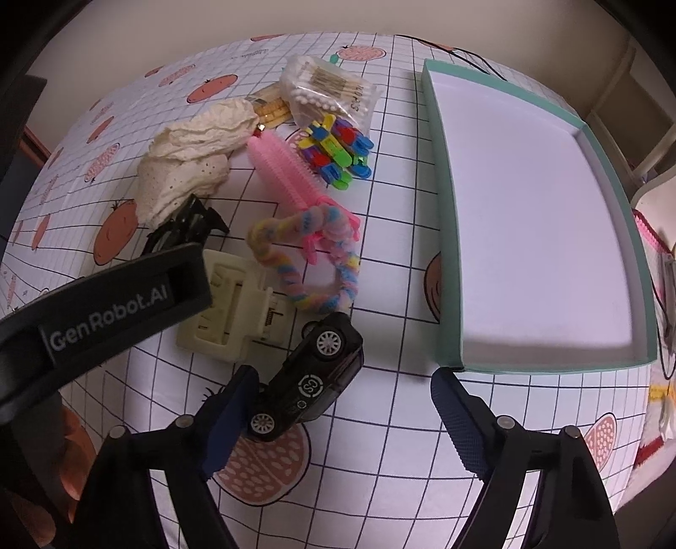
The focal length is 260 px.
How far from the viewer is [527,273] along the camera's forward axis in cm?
16.1

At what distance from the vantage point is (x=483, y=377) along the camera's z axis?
0.14 meters

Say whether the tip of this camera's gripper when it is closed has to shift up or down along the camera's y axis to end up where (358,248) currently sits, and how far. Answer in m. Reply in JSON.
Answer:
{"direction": "up", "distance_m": 0.069}

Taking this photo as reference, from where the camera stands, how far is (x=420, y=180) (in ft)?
0.59

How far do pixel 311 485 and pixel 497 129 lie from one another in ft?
1.17

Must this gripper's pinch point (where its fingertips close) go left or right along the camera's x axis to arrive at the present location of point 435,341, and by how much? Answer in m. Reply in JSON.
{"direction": "right", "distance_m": 0.056}

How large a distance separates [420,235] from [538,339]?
118mm

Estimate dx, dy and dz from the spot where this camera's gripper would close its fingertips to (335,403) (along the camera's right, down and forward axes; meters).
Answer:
(-0.005, 0.026, 0.015)

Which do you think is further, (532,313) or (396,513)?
(532,313)

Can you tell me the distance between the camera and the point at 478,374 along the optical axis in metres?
0.15

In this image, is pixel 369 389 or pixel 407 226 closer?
pixel 369 389

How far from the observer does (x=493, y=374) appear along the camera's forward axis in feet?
0.47

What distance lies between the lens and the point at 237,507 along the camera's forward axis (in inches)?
4.94

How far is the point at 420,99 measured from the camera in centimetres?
20.8

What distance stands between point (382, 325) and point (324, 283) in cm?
4.4

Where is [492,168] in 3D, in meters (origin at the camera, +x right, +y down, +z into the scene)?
(0.134, -0.115, 0.184)

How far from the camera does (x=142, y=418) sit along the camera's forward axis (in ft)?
0.46

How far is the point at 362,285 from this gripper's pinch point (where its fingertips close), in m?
0.06

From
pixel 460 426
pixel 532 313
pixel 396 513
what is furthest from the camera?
pixel 532 313

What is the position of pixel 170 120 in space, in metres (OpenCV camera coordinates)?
(-0.222, -0.228, 0.223)

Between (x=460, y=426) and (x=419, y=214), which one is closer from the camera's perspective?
(x=460, y=426)

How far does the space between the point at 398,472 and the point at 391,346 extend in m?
0.08

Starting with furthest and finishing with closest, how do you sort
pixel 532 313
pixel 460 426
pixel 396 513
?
1. pixel 532 313
2. pixel 396 513
3. pixel 460 426

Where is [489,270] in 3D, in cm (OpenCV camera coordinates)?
(10.4, -1.9, 16.2)

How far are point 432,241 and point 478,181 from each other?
0.08 m

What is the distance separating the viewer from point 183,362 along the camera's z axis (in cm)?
15.0
